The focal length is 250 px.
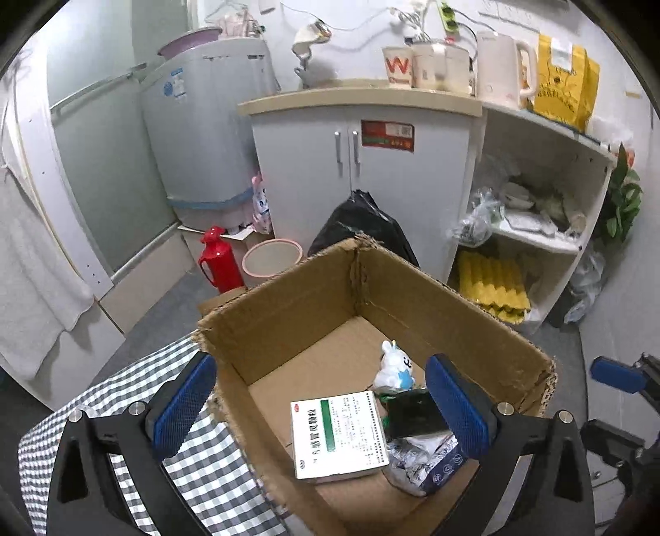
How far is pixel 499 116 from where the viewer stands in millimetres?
594

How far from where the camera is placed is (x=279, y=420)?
0.290m

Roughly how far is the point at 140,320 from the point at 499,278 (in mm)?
1681

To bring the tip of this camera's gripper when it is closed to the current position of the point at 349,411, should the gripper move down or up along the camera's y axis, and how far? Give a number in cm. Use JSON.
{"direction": "down", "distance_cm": 8.0}

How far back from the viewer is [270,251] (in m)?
1.002

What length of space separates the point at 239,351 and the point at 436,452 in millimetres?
251

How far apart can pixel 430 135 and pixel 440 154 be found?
5.6cm

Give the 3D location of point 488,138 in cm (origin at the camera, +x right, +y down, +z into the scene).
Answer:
(53.4, -45.7, 57.7)

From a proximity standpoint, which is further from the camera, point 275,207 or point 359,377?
point 275,207

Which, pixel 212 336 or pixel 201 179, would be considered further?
pixel 201 179

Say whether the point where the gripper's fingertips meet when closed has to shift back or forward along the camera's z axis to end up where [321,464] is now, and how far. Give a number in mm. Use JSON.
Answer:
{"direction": "forward", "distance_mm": 41}

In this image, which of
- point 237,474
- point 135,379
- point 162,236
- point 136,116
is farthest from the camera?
point 162,236

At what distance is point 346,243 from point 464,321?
16.2cm

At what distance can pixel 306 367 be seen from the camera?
344 mm

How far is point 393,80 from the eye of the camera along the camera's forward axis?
1.629 feet

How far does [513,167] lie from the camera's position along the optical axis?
1.855 ft

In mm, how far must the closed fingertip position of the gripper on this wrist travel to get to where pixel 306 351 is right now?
242

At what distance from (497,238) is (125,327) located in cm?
182.9

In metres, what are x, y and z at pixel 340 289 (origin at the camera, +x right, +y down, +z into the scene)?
(0.028, 0.008, 0.339)

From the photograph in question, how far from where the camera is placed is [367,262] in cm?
31.4

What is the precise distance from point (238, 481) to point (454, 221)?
0.761 m

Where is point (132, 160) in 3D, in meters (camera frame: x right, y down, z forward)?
(-0.862, -0.563, 0.832)

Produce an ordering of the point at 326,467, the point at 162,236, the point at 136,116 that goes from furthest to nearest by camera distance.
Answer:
the point at 162,236
the point at 136,116
the point at 326,467

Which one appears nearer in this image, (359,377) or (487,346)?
(487,346)

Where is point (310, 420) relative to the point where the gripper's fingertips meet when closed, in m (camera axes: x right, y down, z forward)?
(-0.008, 0.088, 0.073)

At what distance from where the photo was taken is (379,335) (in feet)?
1.211

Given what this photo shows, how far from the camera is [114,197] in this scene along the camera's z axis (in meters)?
0.819
